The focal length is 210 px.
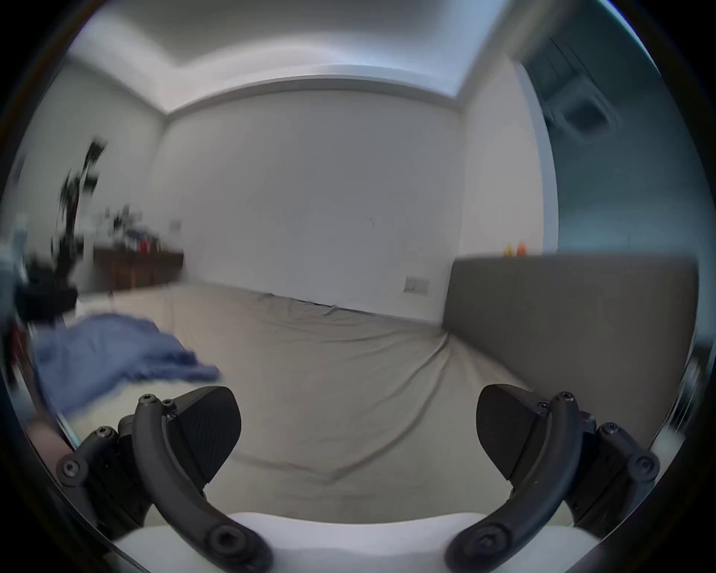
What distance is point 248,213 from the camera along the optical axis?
1.41 meters

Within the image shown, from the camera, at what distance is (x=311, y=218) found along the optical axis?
142.0cm

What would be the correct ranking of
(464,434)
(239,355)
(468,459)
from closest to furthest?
(468,459), (464,434), (239,355)

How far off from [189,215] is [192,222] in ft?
0.26

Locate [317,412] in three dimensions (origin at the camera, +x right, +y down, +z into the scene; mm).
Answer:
(-83, 259, 383)

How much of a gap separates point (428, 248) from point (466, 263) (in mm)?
355

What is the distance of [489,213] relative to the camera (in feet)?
3.37

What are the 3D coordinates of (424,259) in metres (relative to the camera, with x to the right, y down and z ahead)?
(0.477, -0.193, 1.455)

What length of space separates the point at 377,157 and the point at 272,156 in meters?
0.81

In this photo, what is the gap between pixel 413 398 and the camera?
48.1cm

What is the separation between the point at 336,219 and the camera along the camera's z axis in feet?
4.67

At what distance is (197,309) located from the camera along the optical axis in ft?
2.60

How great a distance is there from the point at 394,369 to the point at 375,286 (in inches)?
35.31

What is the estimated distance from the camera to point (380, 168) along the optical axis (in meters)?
1.37

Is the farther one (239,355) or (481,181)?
(481,181)

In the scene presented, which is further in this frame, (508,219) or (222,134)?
(222,134)

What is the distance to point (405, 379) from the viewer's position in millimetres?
571

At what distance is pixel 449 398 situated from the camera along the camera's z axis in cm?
48.8

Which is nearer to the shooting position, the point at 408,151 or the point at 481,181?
the point at 481,181

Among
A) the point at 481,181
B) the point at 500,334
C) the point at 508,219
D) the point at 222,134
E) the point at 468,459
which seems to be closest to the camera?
the point at 468,459

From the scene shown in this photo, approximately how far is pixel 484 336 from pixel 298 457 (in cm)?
93.1

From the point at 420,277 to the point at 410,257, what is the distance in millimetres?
158

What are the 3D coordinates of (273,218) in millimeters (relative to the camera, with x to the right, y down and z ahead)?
(-618, -502, 1416)
